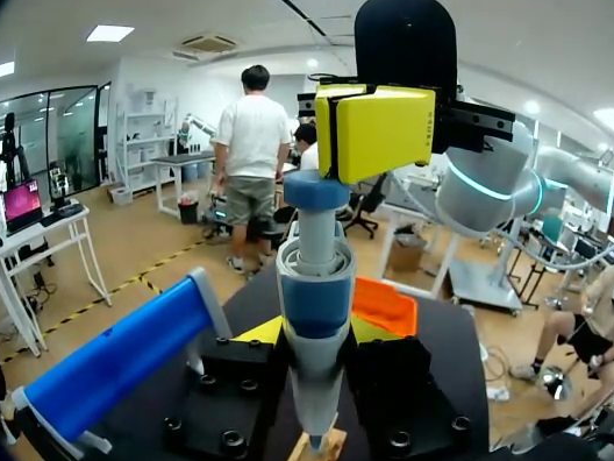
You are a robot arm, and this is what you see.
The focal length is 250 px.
Prompt: The spot at column 233, row 87 and the spot at column 245, row 179: which is further from the camera?
Response: The spot at column 233, row 87.

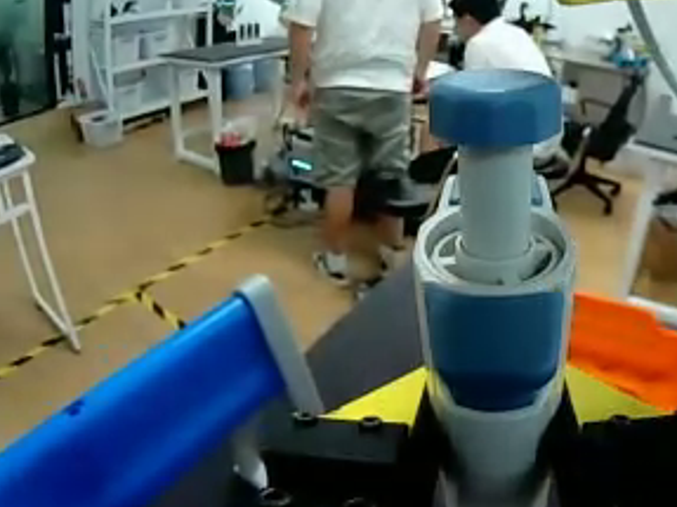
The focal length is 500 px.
Prompt: The spot at column 583, row 29 and the spot at column 187, row 258: which is further from the camera?
Response: The spot at column 583, row 29.

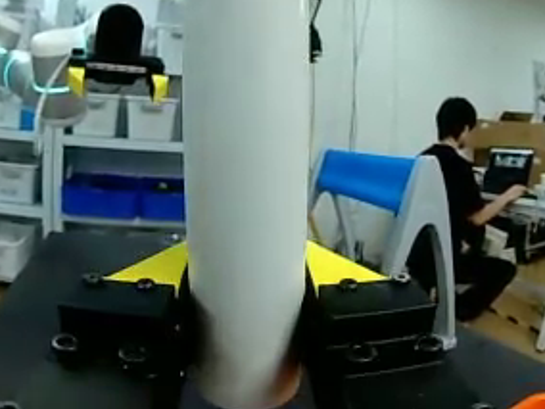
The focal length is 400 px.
Prompt: The spot at column 164, row 29 and the spot at column 405, row 198: which is further from the camera?
Response: The spot at column 164, row 29.

